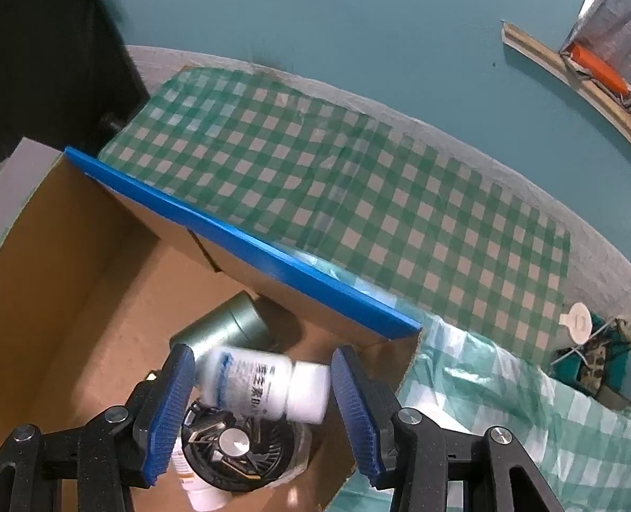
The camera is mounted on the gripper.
I'm wondering how far the spot at pixel (x=436, y=202) is from the spot at pixel (x=221, y=353).
A: 65.2 cm
B: 36.0 cm
C: 10.9 cm
D: 19.8 cm
A
The spot at pixel (x=221, y=353) and the spot at pixel (x=84, y=73): how much farther off is the second one?
A: 92.9 cm
B: 37.0 cm
C: 58.6 cm
C
closest to cam between the spot at pixel (x=180, y=381) and the spot at pixel (x=258, y=499)?
A: the spot at pixel (x=258, y=499)
B: the spot at pixel (x=180, y=381)
B
Which is closer to where the photo was taken from, the spot at pixel (x=436, y=202) or the spot at pixel (x=85, y=337)?
A: the spot at pixel (x=85, y=337)
B: the spot at pixel (x=436, y=202)
A
Quick one: depth of the spot at pixel (x=357, y=506)?
A: 11.0 cm
B: 18.8 cm
B
